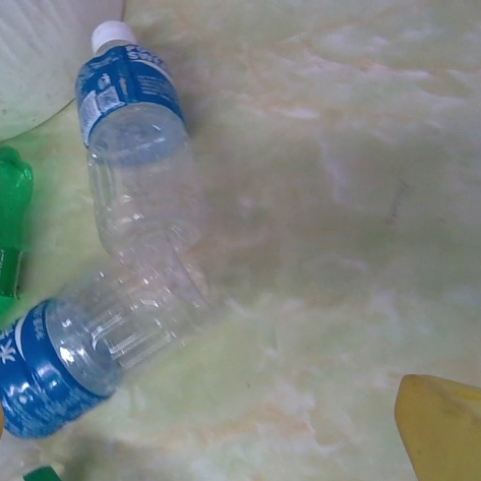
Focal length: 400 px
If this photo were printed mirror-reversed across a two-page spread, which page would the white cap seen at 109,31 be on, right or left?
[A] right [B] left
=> [A] right
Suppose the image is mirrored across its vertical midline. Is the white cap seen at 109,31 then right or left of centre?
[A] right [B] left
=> [A] right
